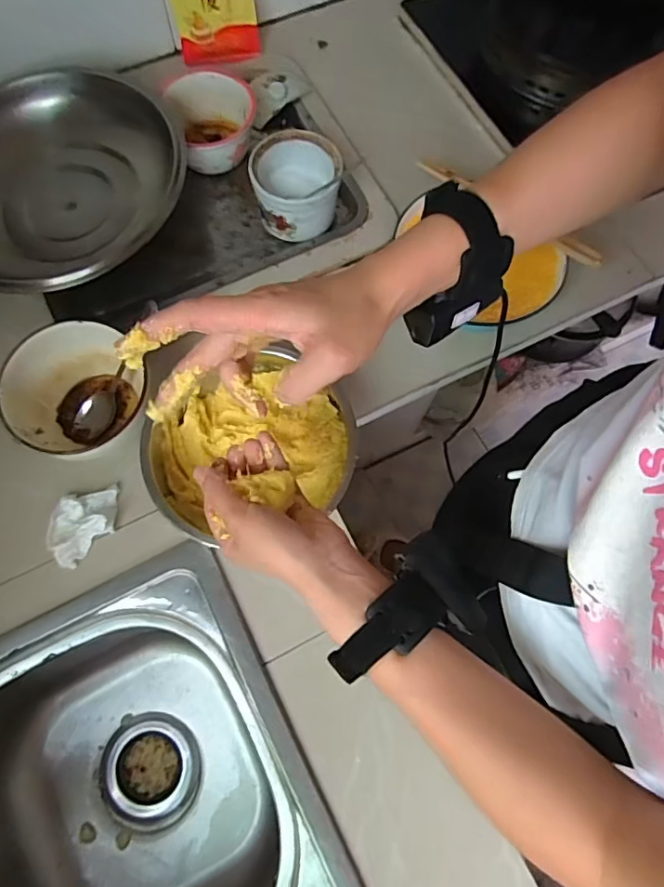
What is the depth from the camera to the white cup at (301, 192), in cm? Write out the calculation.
Edges: (295, 128), (295, 243)
True span parallel to the image plane ≈ 13.3 cm
Span in the image = 243 - 128 = 115 px
Focal length ≈ 540 px
Distance from the camera = focal length · true span / span in the image = 540 · 13.3 / 115 = 62.5 cm
